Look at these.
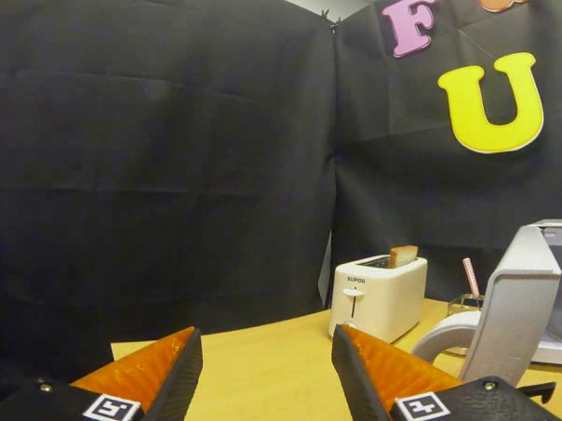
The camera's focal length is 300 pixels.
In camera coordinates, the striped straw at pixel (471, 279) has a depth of 464 millimetres.
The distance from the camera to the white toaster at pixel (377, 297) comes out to 444 millimetres.
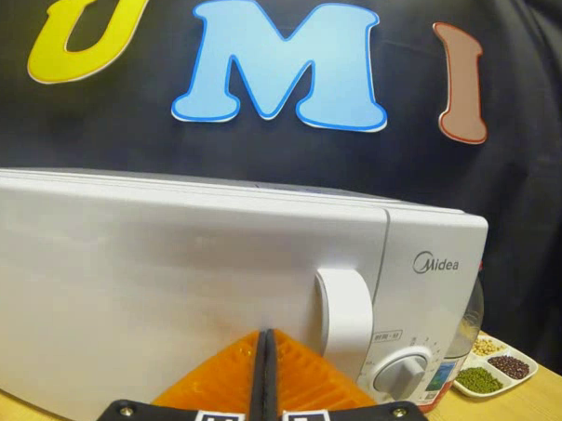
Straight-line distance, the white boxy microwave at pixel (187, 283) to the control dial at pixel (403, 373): 137 millimetres.
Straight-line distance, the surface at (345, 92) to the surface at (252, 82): 150 millimetres.
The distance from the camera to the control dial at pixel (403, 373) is 145 millimetres.
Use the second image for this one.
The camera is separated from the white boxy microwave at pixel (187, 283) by 125 millimetres.
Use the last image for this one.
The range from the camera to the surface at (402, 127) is 470 millimetres.
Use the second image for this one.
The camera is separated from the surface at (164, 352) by 128 millimetres.
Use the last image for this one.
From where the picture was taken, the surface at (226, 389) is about 85 millimetres away.
